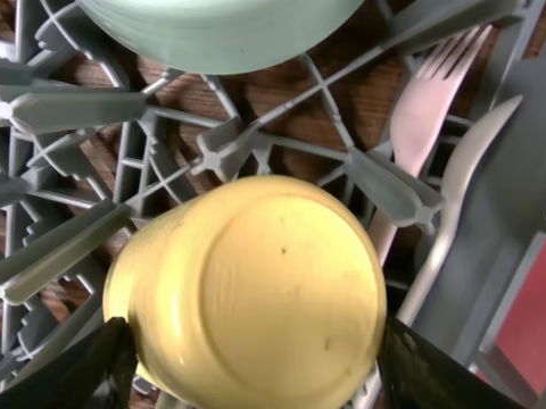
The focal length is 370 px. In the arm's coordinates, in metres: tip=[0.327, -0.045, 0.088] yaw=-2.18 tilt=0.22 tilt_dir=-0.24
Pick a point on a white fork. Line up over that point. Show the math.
White fork: pixel (424, 101)
Spot straight below the gripper: (254, 336)
Error right in the image: about 0.059 m
Error up in the image: about 0.060 m
Image right, in the arm's axes = (cos(yaw), sin(yaw)) = (cos(-2.18), sin(-2.18)) = (-0.572, -0.820)
Image up, in the arm's axes = (-sin(yaw), cos(yaw)) = (0.820, -0.572)
Move = error right * image right + error up * image up = 0.059 * (-0.572, -0.820) + 0.060 * (0.820, -0.572) = (0.015, -0.083) m
Goal = tip + move = (0.327, -0.045) + (0.015, -0.083) = (0.342, -0.128) m
Distance to move = sqrt(0.015^2 + (-0.083)^2) = 0.084 m
Lined up before moving (within 0.02 m)? 0.084 >= 0.02, so no
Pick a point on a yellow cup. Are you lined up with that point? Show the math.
Yellow cup: pixel (246, 290)
Spot straight below the gripper: (254, 336)
Error right in the image: about -0.001 m
Error up in the image: about 0.019 m
Image right, in the arm's axes = (cos(yaw), sin(yaw)) = (cos(-2.18), sin(-2.18)) = (-0.572, -0.820)
Image up, in the arm's axes = (-sin(yaw), cos(yaw)) = (0.820, -0.572)
Move = error right * image right + error up * image up = -0.001 * (-0.572, -0.820) + 0.019 * (0.820, -0.572) = (0.016, -0.010) m
Goal = tip + move = (0.327, -0.045) + (0.016, -0.010) = (0.343, -0.055) m
Distance to move = sqrt(0.016^2 + (-0.010)^2) = 0.019 m
Lined up (within 0.02 m)? 0.019 < 0.02, so yes
